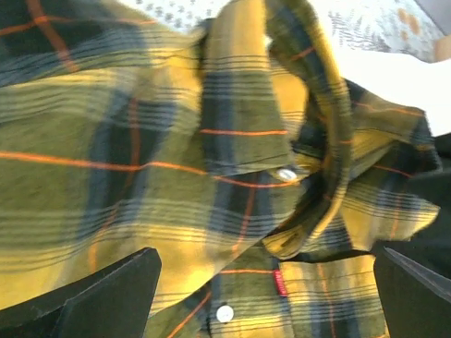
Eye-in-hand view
1. Along the gripper's forward direction, how far do the fingertips have left to the plaid shirt at <131, 135>, in m?
0.065
2. can u tell if the plaid shirt at <131, 135> is left or right of gripper
left
